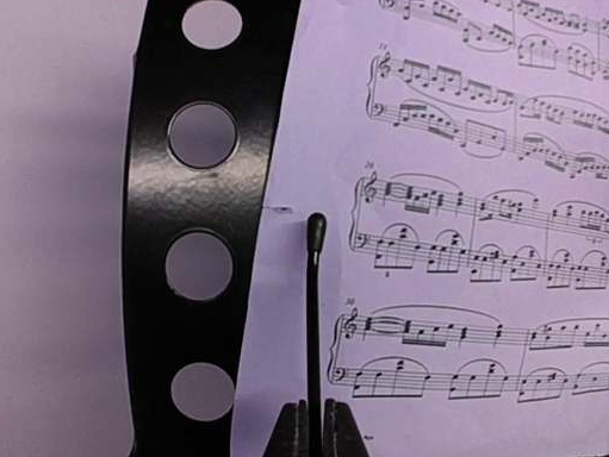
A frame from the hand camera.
### Depth to pixel (284, 298), please. No need to be exact.
13 centimeters

### How far apart are pixel (466, 344) and pixel (497, 12) in real space, point to point? No need to be exact.
14 centimeters

### Along the viewing direction, how far away is pixel (266, 417)? No need to be exact.
13 centimeters

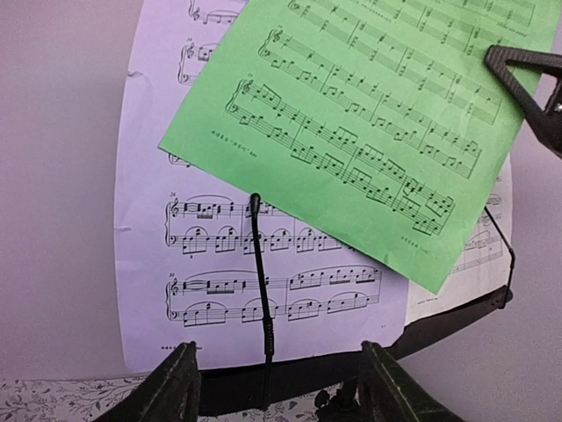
### Depth to pixel (232, 370), please. No need to be exact.
18 centimeters

### How far apart are pixel (404, 90) and pixel (280, 129) in real space, point to point? No need to be exact.
9 centimeters

### Along the viewing direction, how far away is pixel (404, 90)? No need to be exact.
18 centimeters

